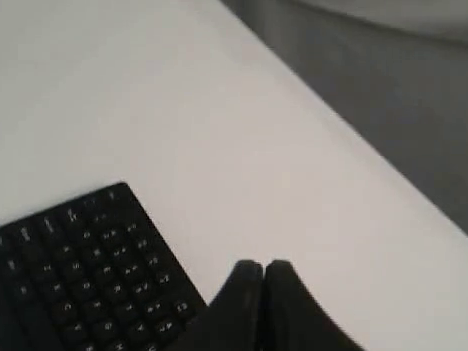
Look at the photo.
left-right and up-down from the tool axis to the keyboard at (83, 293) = left by 13.4 cm, then down by 14.0 cm
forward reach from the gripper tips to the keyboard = 23.2 cm
